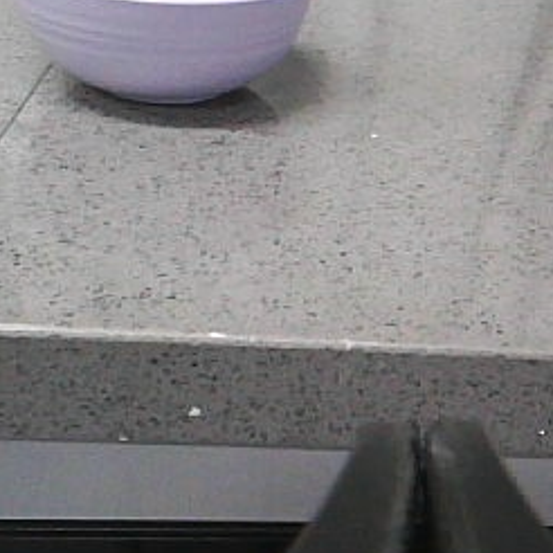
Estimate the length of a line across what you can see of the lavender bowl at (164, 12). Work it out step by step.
True size ≈ 11.4 cm
Edges: (23, 12), (304, 12)
Size in the image = 304 - 23 = 281 px
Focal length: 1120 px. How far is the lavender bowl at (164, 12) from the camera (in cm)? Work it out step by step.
Depth = focal length · true size / size in the image = 1120 · 11.4 / 281 = 45.4 cm
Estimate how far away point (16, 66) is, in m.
0.522
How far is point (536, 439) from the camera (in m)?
0.364
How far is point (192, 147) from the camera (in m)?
0.459
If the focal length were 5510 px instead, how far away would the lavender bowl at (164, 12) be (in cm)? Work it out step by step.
Depth = focal length · true size / size in the image = 5510 · 11.4 / 281 = 223.5 cm
